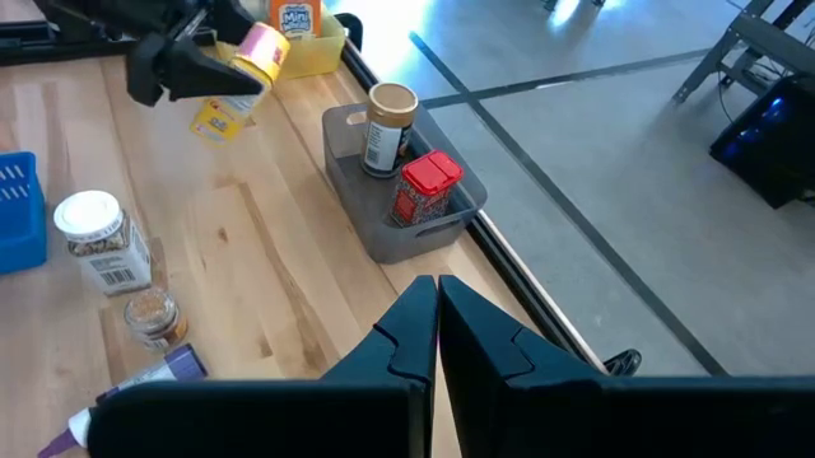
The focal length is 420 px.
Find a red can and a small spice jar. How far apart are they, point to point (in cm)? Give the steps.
Red can: pixel (431, 176), depth: about 46.3 cm
Small spice jar: pixel (154, 318), depth: about 34.4 cm
Difference across the image: about 27.3 cm
Depth difference = 46.3 - 34.4 = 11.9 cm
Straight-line distance = sqrt(difference across the image^2 + depth difference^2) = sqrt(27.3^2 + 11.9^2) = 29.8 cm
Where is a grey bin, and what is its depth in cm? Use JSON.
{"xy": [395, 243], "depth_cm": 44.8}
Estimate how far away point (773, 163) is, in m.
2.120
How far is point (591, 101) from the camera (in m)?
2.460
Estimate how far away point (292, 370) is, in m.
0.394
